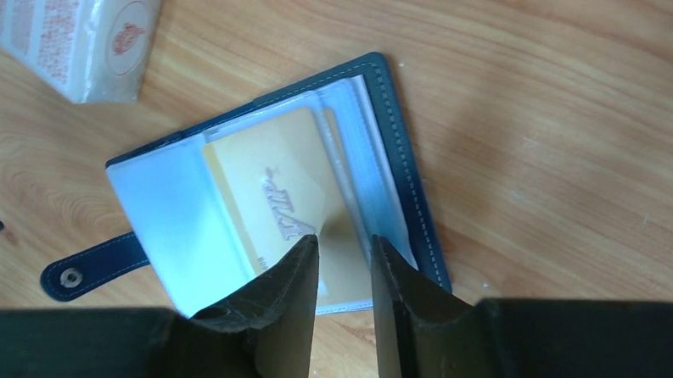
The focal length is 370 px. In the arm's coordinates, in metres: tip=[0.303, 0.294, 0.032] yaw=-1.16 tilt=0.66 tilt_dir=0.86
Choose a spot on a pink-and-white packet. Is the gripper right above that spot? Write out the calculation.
Pink-and-white packet: pixel (79, 40)
Going straight down, the gripper lands at: (334, 239)
Offset right in the picture ~ -0.097 m
Offset up in the picture ~ 0.082 m
Picture right, in the arm's axes = (cos(yaw), sin(yaw)) = (cos(-1.16), sin(-1.16)) = (0.399, -0.917)
Picture up, in the arm's axes = (-sin(yaw), cos(yaw)) = (0.917, 0.399)
Move = offset right * picture right + offset up * picture up = -0.097 * (0.399, -0.917) + 0.082 * (0.917, 0.399) = (0.036, 0.122) m
Goal = tip + move = (0.303, 0.294) + (0.036, 0.122) = (0.339, 0.416) m
Distance to move = sqrt(0.036**2 + 0.122**2) = 0.127 m
Lined up (within 0.02 m)? 0.127 >= 0.02, so no
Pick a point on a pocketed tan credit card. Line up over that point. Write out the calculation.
Pocketed tan credit card: pixel (269, 163)
Going straight down, the gripper lands at: (334, 239)
Offset right in the picture ~ -0.028 m
Offset up in the picture ~ 0.032 m
Picture right, in the arm's axes = (cos(yaw), sin(yaw)) = (cos(-1.16), sin(-1.16)) = (0.399, -0.917)
Picture up, in the arm's axes = (-sin(yaw), cos(yaw)) = (0.917, 0.399)
Move = offset right * picture right + offset up * picture up = -0.028 * (0.399, -0.917) + 0.032 * (0.917, 0.399) = (0.018, 0.038) m
Goal = tip + move = (0.303, 0.294) + (0.018, 0.038) = (0.321, 0.332) m
Distance to move = sqrt(0.018**2 + 0.038**2) = 0.042 m
Lined up to begin with (within 0.02 m)? 0.042 >= 0.02, so no
